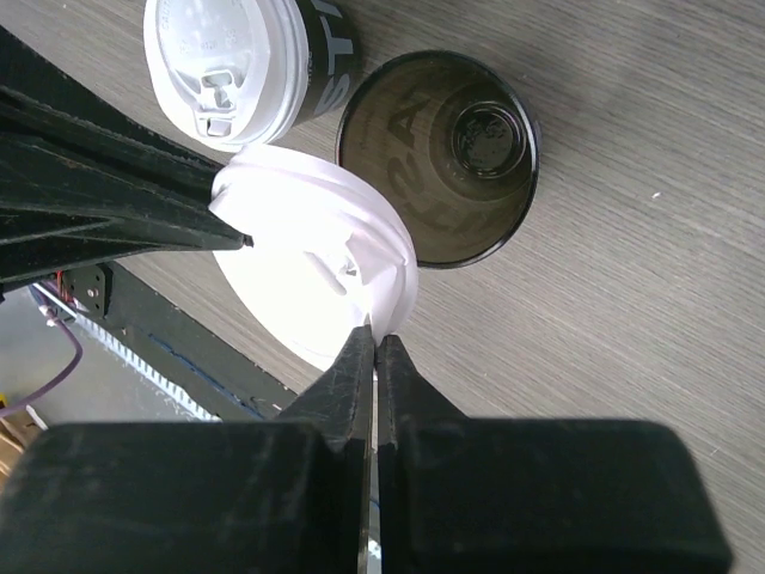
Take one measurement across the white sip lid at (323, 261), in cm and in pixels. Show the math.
Actual size ≈ 6.5 cm
Opposite edges: (230, 163), (390, 332)
Size in the image = √((390 - 230)² + (332 - 163)²) = 233 px
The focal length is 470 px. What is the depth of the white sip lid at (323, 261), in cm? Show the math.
Distance from the camera = focal length · actual size / size in the image = 470 · 6.5 / 233 = 13.1 cm
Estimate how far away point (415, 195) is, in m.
0.26
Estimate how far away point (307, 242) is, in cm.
12.6
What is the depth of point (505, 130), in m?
0.26
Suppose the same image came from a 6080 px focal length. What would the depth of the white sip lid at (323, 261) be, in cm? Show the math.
Distance from the camera = focal length · actual size / size in the image = 6080 · 6.5 / 233 = 169.6 cm
